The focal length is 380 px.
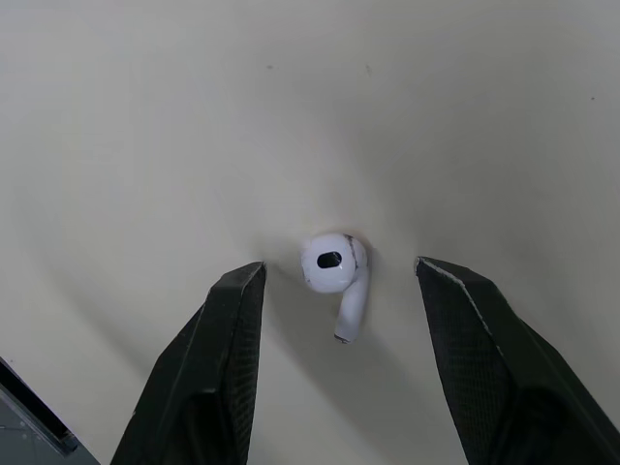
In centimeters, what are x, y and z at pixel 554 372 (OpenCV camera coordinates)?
(4.1, 2.4, 6.2)

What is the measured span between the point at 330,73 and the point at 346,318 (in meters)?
0.065

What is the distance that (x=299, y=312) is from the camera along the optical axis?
11.0cm

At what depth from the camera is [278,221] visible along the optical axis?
105mm

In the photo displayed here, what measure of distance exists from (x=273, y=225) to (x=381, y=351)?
0.048m

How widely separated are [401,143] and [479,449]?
0.229 feet

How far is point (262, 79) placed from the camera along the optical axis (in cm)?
9.7

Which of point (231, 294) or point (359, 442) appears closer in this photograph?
point (231, 294)

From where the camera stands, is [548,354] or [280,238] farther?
[280,238]

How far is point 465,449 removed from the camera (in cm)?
7.6

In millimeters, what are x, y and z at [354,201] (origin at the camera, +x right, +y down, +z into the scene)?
(11, -8, 101)

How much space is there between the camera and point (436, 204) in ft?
0.324

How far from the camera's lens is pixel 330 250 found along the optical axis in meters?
0.099

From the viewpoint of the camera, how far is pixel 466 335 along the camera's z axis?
73 mm

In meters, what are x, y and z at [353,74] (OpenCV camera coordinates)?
(0.010, -0.040, 0.094)

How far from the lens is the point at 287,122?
0.099 m

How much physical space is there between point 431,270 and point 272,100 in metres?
0.060

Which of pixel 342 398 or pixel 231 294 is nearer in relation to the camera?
pixel 231 294

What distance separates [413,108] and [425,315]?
0.056 metres

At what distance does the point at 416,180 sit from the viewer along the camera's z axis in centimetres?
9.8
